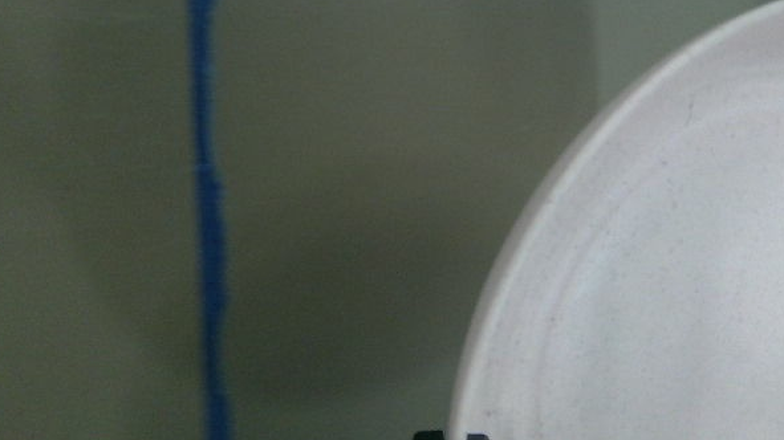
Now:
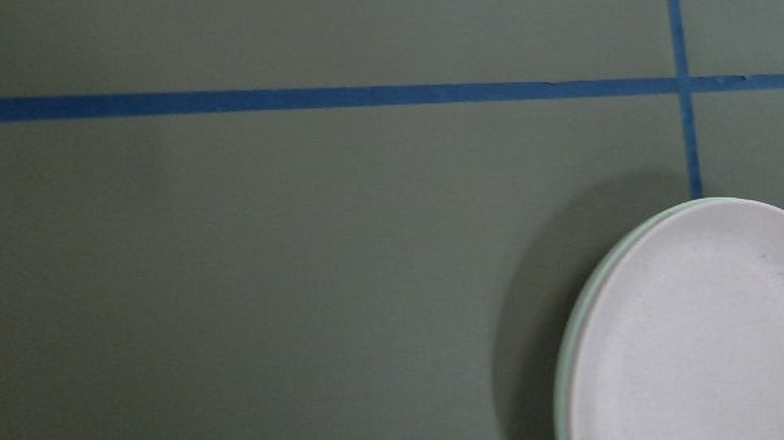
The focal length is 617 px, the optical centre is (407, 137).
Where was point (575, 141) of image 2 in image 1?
out of view
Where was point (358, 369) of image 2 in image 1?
hidden
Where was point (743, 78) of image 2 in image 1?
out of view
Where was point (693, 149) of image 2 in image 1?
out of view
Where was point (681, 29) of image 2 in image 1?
out of view
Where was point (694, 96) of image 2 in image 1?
out of view
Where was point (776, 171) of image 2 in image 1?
out of view
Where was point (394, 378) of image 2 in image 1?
hidden
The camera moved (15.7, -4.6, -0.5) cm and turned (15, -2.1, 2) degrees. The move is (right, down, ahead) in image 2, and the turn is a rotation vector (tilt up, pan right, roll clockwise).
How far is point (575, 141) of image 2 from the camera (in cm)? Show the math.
In image 1: out of view, so can't triangulate
Estimated depth ≈ 35.8 cm
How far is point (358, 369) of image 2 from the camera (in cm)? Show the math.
In image 1: hidden, so can't triangulate
Estimated depth ≈ 30.7 cm
